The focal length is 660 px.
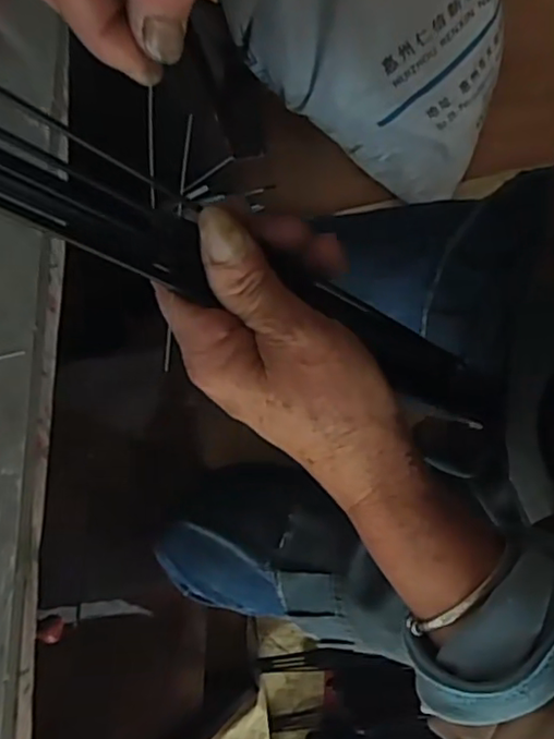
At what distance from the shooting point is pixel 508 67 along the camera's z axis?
127.7 cm

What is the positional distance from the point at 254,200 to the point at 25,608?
3.274ft

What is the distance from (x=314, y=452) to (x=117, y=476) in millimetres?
539

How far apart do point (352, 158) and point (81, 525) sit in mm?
792

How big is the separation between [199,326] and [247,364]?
2.4 centimetres

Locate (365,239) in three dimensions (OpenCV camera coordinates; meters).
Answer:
(0.072, -0.099, 0.517)

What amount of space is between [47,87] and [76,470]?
1.446 feet

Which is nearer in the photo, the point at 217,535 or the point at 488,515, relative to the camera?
the point at 488,515

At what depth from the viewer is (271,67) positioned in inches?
43.35

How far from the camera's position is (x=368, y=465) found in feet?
0.819

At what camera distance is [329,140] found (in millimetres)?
1210

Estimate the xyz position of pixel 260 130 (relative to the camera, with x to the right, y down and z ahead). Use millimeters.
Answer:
(-19, -406, 1182)

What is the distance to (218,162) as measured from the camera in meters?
1.102

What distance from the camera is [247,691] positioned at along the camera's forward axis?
968mm

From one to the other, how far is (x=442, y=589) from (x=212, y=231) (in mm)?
160

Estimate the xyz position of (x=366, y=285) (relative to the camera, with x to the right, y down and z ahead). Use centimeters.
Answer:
(7.0, -6.2, 49.5)

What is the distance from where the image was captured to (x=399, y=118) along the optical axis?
107.9cm

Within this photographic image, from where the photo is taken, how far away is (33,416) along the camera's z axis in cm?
35.9

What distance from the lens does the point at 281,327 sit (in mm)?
249

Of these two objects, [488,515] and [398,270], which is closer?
[488,515]
